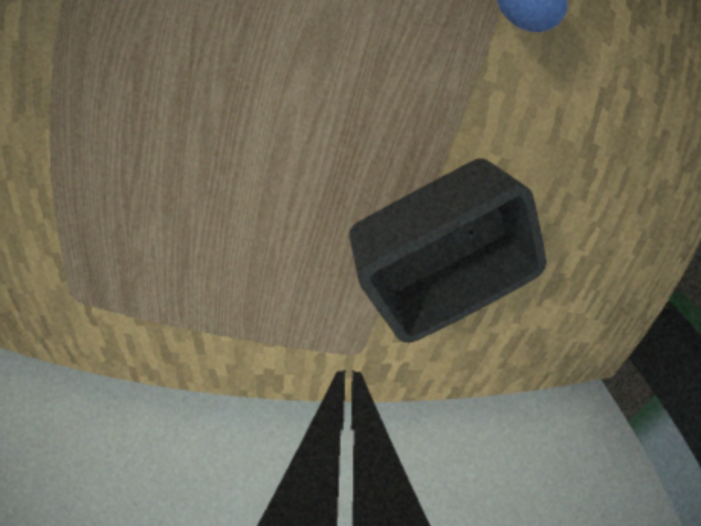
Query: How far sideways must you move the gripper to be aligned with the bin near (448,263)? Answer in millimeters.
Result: right 73 mm
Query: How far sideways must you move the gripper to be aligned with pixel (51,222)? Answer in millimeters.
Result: left 239 mm
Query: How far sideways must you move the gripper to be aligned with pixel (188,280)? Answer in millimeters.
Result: left 124 mm
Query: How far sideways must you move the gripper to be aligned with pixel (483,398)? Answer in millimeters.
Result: right 177 mm
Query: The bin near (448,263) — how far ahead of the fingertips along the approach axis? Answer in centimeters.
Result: ~13.3 cm
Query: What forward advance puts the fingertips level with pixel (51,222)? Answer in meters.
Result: ~0.092 m
